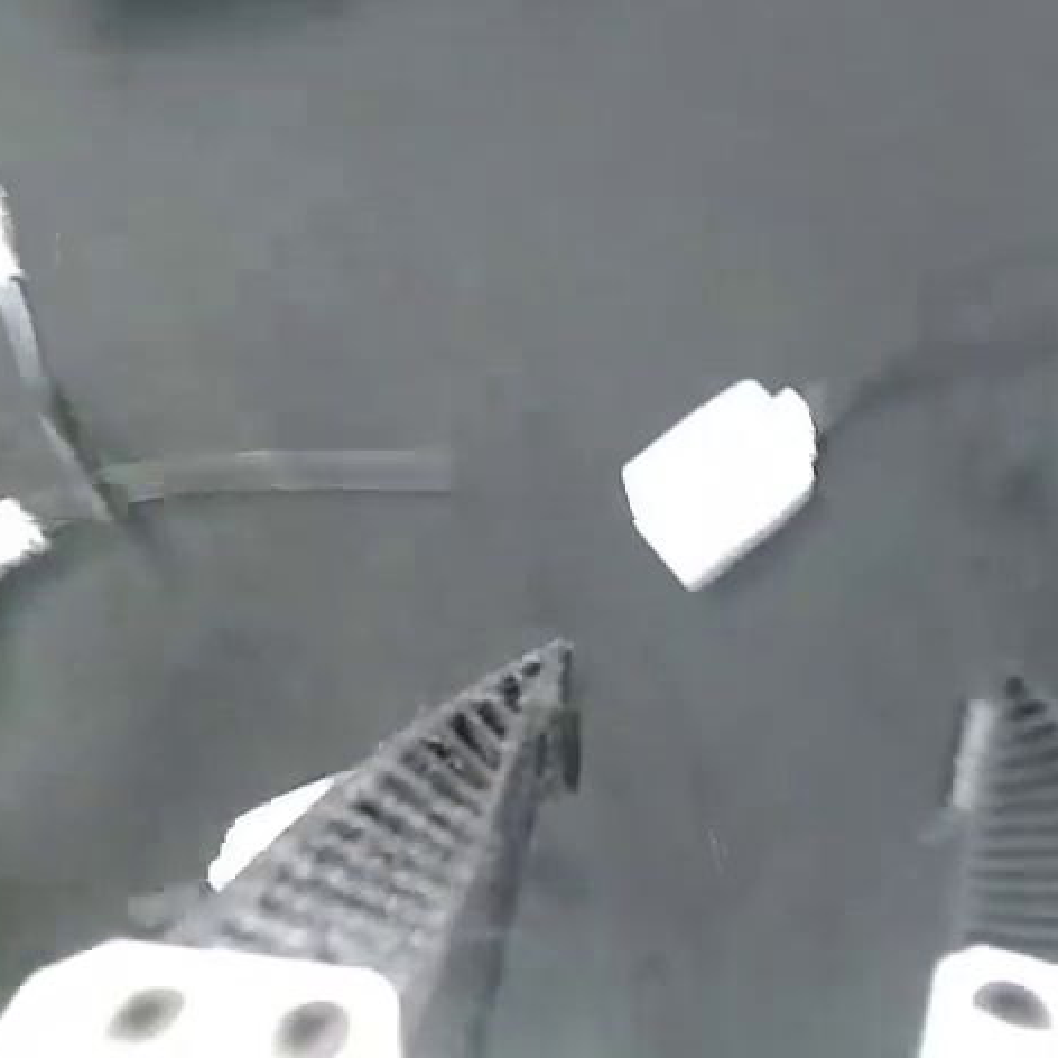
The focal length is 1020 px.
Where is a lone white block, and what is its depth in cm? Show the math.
Location: (722, 478)
Opposite edges: (647, 540), (810, 410)
Size in the image = sqrt((810 - 647)**2 + (540 - 410)**2) = 208 px
Actual size ~ 6.1 cm
Depth = focal length * actual size / size in the image = 1020 * 6.1 / 208 = 29.9 cm
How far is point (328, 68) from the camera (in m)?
0.34
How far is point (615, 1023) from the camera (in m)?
0.27
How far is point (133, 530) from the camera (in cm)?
31.0
